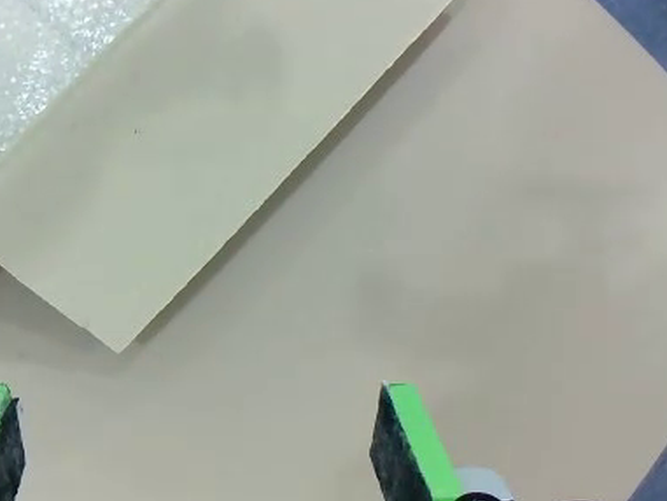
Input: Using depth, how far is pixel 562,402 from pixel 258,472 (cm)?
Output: 21.4 cm
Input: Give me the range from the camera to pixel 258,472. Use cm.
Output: 38.6 cm
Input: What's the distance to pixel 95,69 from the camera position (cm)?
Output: 29.6 cm
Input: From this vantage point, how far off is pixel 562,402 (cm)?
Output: 41.7 cm
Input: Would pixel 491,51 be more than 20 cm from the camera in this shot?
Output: yes
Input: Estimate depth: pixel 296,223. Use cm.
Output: 40.1 cm
